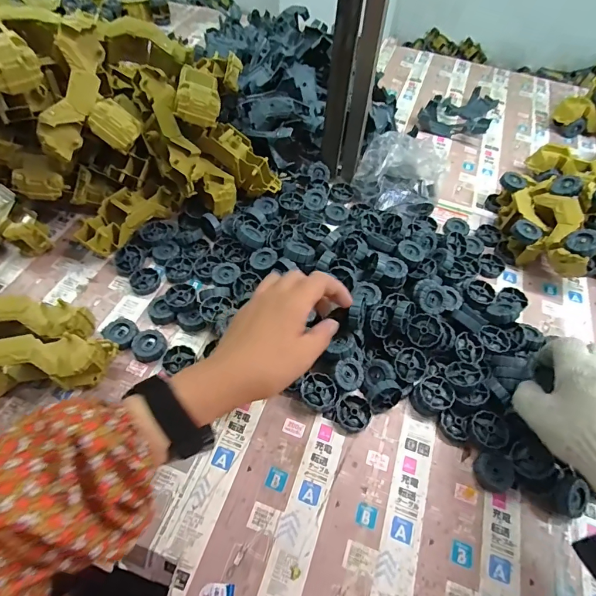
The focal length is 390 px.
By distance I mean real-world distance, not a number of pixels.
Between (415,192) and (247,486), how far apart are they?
485 mm

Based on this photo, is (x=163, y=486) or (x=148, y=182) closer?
(x=163, y=486)

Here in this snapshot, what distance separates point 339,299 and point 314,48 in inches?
20.63

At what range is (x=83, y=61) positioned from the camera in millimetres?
459

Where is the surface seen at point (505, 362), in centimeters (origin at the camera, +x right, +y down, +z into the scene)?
(24.8, 7.7, 46.6)

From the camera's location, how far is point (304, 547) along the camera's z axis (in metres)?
0.37

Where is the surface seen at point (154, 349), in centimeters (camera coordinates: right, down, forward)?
(-17.2, 6.2, 46.9)

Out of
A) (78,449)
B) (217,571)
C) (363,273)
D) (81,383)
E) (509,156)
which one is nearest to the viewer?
(78,449)

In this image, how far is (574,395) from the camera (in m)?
0.34

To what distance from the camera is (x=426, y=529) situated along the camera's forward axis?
0.39m

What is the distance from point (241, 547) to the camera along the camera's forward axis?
0.36m

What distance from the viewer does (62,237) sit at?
59.2cm

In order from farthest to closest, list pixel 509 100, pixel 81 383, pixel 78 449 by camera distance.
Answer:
pixel 509 100 > pixel 81 383 > pixel 78 449

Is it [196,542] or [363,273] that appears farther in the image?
[363,273]

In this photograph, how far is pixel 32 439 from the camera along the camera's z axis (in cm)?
26.0

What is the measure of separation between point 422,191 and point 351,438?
1.318ft

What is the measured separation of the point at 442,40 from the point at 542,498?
1.89 meters

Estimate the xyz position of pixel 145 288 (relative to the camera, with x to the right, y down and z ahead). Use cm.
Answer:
(-20.4, -1.3, 52.3)

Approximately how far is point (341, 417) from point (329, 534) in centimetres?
11.4

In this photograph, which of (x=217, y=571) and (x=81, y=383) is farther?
(x=81, y=383)

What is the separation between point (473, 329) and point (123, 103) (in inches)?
22.51

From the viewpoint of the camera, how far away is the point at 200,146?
0.58m

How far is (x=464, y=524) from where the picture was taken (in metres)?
0.39
